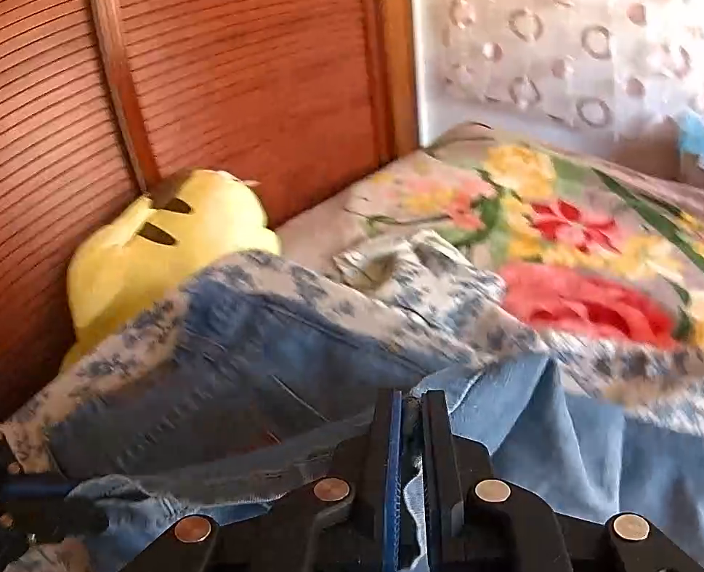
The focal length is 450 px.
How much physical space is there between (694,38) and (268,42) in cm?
147.4

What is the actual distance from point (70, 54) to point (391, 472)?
0.771m

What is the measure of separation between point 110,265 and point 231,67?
43.3 cm

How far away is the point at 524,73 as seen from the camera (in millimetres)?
1641

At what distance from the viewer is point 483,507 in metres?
0.071

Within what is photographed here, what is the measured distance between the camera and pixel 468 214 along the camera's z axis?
921 mm

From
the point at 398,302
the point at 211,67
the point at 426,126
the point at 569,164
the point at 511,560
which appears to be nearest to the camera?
the point at 511,560

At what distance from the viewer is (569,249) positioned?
0.821m

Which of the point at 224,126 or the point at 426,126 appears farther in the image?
the point at 426,126

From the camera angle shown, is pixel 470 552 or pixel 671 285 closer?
pixel 470 552

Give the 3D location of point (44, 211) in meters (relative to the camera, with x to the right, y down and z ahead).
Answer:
(-0.511, -0.120, 0.606)

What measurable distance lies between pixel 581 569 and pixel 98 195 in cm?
80.9

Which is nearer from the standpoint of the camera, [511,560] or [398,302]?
[511,560]

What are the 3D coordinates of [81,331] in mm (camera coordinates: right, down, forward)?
(-381, 60, 544)

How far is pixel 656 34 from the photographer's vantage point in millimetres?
1178

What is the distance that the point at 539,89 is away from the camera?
5.381 ft

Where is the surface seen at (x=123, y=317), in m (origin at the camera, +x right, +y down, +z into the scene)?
(-0.319, 0.042, 0.567)

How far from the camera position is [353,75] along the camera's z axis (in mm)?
1021

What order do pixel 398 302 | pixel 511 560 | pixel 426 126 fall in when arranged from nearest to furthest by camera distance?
pixel 511 560 < pixel 398 302 < pixel 426 126

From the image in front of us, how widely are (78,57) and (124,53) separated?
0.269 ft

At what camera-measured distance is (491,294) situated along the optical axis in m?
0.651

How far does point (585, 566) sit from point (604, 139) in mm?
1912

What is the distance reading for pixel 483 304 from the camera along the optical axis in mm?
619
